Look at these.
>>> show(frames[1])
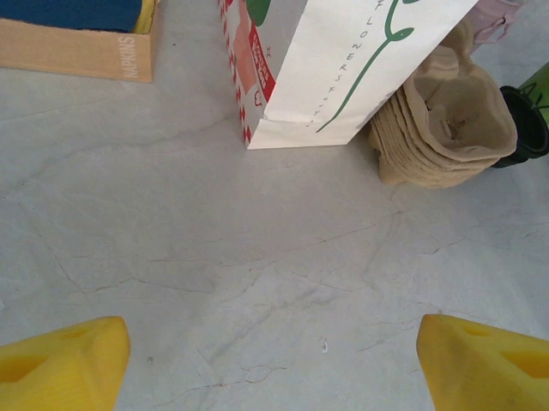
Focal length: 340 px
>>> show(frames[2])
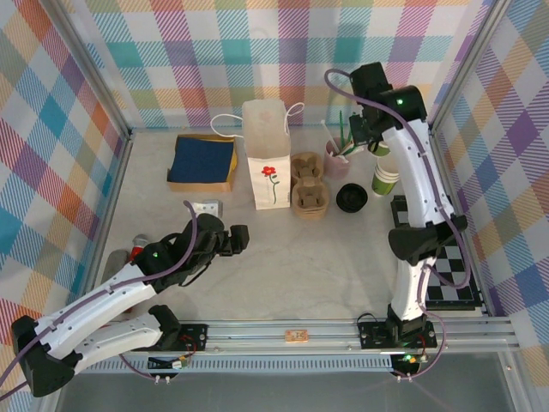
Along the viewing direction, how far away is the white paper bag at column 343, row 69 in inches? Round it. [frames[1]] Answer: About 9 inches
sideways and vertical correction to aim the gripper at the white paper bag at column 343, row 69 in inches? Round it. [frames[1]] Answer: 2 inches to the right / 2 inches up
